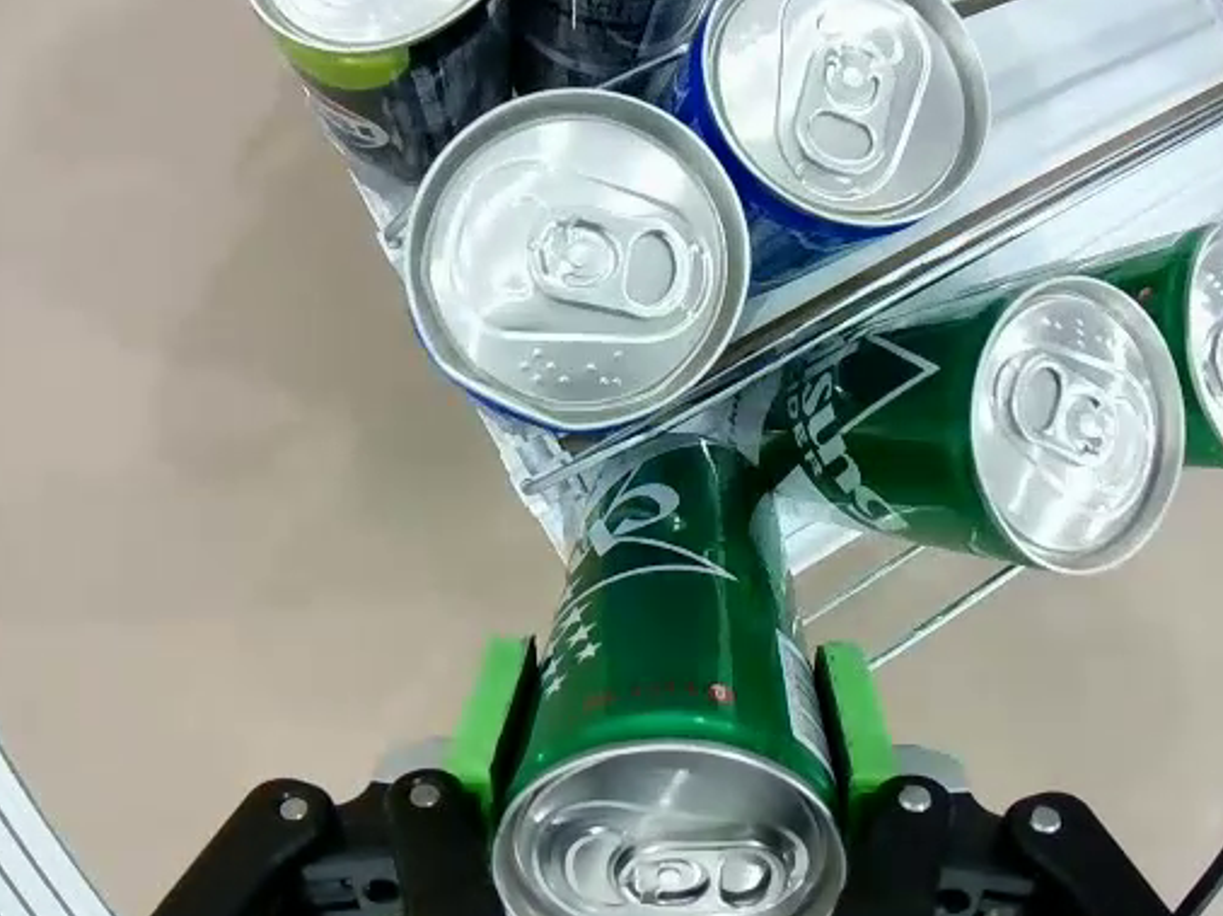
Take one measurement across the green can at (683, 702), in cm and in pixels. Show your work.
Actual size: about 4.0 cm
Edges: (537, 702), (818, 702)
Apparent size = 818 - 537 = 281 px
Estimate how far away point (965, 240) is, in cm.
28.2
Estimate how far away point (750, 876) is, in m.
0.104
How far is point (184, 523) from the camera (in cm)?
25.0
